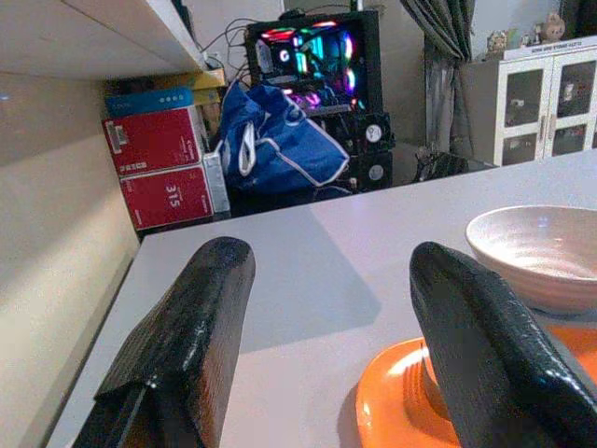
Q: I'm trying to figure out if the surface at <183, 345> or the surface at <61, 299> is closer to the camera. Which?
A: the surface at <183, 345>
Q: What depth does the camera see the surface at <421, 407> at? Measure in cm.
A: 26cm
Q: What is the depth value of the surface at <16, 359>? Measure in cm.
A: 32cm
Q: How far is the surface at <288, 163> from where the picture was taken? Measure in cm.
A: 80cm
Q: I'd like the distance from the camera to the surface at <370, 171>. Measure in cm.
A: 105cm
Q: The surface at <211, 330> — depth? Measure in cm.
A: 7cm
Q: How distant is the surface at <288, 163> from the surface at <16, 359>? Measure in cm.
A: 58cm
